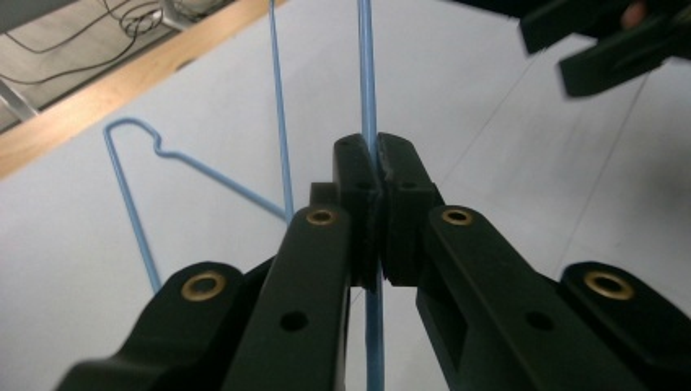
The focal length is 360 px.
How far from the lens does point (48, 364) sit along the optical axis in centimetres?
20.6

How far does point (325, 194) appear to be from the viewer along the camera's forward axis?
93mm

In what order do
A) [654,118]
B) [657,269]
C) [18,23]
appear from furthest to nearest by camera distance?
[18,23] > [654,118] > [657,269]

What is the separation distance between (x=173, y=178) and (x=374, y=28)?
269mm

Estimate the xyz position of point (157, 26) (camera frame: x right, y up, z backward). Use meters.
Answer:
(-0.922, 0.828, -1.720)

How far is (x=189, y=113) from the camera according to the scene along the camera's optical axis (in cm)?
33.1

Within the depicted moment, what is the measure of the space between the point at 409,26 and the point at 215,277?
401mm

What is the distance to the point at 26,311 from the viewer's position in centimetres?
22.5

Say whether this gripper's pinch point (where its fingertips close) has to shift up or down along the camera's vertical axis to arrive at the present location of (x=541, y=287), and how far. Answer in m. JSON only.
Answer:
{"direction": "down", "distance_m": 0.019}

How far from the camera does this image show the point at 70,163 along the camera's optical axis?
30.2 cm

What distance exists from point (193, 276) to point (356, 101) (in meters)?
0.28

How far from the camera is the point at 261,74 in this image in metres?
0.36

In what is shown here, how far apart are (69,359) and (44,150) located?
0.23m

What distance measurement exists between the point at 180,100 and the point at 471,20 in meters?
0.33

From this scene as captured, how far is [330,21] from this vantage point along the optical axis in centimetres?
41.2

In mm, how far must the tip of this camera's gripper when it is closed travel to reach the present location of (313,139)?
202

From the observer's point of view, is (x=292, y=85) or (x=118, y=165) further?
(x=292, y=85)

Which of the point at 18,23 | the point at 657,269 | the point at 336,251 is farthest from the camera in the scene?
the point at 18,23

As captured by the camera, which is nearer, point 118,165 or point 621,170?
point 621,170

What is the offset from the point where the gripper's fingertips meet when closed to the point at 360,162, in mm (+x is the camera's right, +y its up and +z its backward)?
(-1, 4, 13)

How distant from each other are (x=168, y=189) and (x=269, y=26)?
24.2 centimetres

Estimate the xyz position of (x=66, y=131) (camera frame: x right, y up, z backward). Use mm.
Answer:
(-286, 66, -358)

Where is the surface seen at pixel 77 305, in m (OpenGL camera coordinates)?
(-0.173, -0.071, -0.226)

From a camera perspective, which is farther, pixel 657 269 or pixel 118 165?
pixel 118 165

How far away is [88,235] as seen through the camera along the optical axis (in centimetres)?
25.7

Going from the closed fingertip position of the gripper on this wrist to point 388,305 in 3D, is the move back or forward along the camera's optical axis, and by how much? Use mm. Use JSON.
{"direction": "forward", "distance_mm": 108}

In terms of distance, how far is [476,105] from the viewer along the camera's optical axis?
0.32 m
